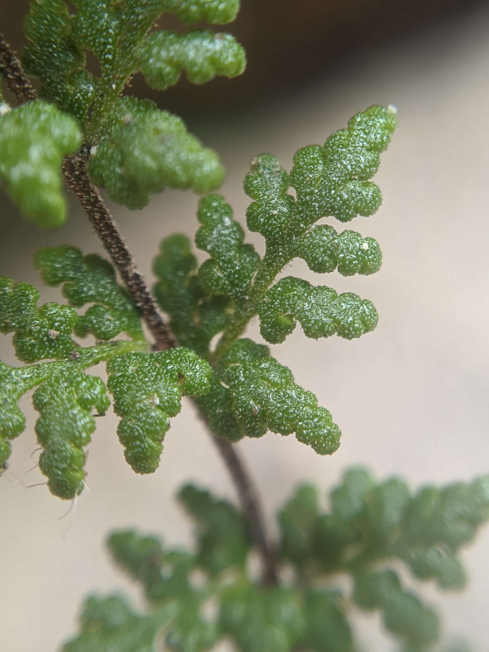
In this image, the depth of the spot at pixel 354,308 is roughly 30 millimeters.
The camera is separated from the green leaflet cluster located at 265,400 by 31 millimeters.
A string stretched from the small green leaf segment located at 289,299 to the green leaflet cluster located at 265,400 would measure 4 millimeters.
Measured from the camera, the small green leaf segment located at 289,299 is 31 millimeters away.
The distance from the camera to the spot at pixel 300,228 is 31 millimeters.
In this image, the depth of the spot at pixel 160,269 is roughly 37 millimeters.
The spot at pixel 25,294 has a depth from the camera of 32 millimeters.
